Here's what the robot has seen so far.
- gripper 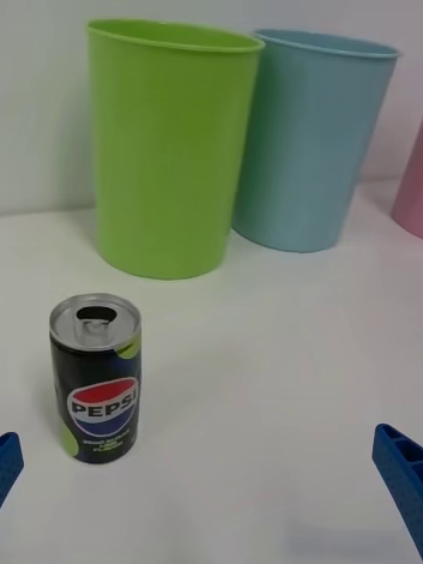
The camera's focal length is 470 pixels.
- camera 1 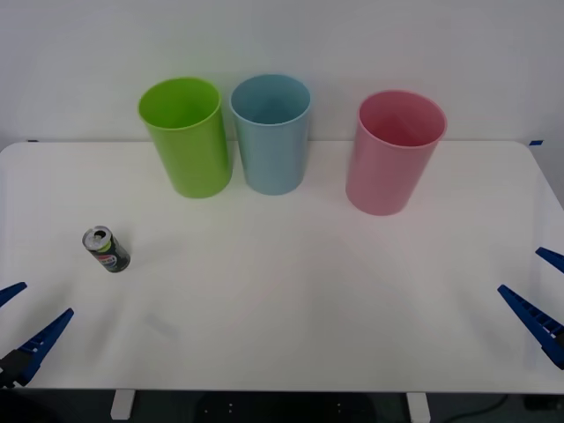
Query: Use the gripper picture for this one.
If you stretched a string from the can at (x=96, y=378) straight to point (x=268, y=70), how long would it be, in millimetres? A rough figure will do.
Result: 376 mm
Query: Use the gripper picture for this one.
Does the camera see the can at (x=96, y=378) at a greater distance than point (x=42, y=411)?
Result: nope
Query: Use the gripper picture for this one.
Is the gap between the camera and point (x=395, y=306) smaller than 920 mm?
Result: yep
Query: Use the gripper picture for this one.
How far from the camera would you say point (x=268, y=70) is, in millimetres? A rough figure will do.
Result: 492 mm
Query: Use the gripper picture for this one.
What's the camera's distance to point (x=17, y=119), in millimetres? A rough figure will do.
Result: 527 mm
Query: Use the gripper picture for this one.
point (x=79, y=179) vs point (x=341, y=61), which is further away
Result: point (x=79, y=179)
